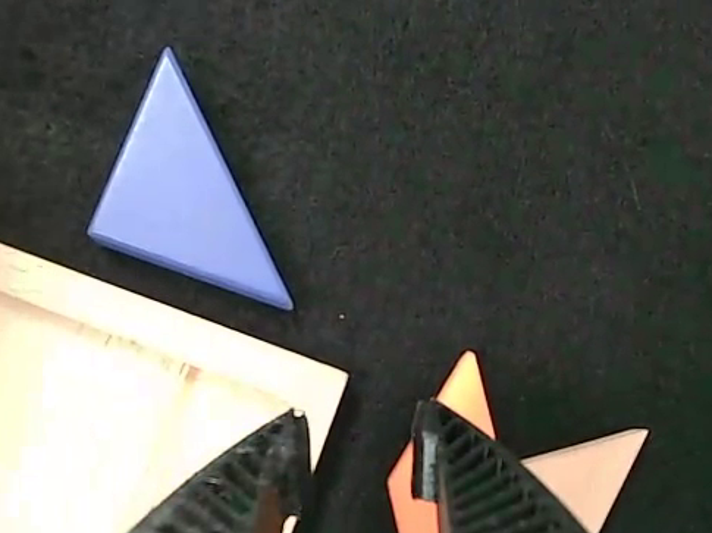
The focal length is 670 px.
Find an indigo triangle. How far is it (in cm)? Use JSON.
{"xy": [171, 212], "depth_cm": 14.9}
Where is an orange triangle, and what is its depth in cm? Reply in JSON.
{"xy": [464, 392], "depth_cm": 14.6}
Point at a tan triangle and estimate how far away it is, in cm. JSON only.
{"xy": [585, 476], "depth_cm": 14.5}
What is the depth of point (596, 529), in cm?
14.4
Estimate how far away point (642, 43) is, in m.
0.169
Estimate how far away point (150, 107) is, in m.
0.151
